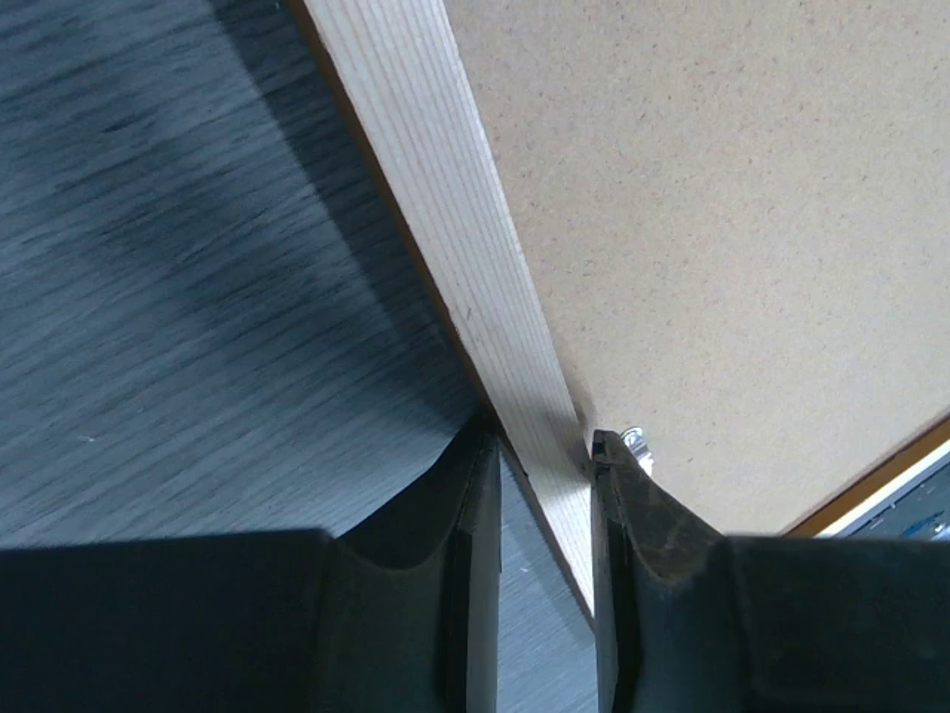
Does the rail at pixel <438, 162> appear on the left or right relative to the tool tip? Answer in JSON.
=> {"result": "left"}
